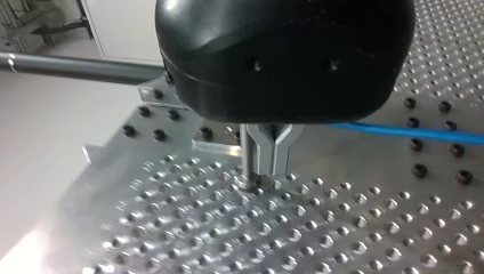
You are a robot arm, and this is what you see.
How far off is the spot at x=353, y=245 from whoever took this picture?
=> 8.6 inches
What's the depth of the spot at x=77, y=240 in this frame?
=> 9.1 inches
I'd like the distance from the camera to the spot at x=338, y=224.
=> 9.0 inches
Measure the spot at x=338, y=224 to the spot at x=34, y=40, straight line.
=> 84.9 inches
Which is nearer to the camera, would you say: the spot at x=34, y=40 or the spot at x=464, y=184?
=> the spot at x=464, y=184
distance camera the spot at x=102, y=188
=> 10.4 inches
